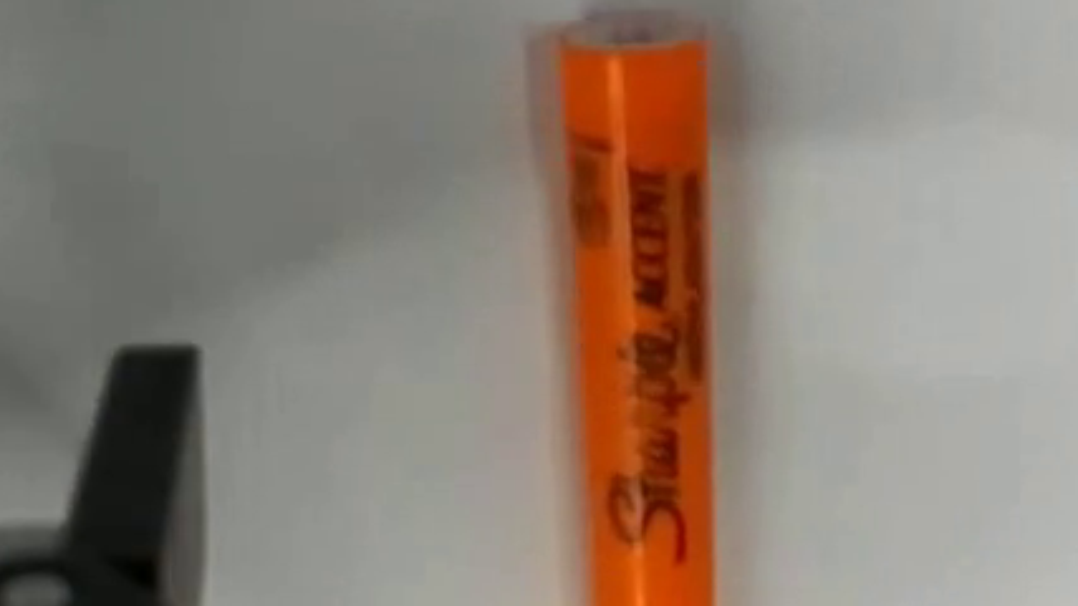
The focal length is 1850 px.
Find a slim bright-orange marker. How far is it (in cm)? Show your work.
Location: (647, 402)
Edge pixels: (575, 428), (712, 425)
Size in the image = √((712 - 575)² + (428 - 425)²) = 137 px
Real size ≈ 1.8 cm
Depth = focal length × real size / size in the image = 1850 × 1.8 / 137 = 24.3 cm
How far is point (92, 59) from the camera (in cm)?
24.0
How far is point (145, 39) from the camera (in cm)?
23.9
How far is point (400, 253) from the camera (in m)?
0.251
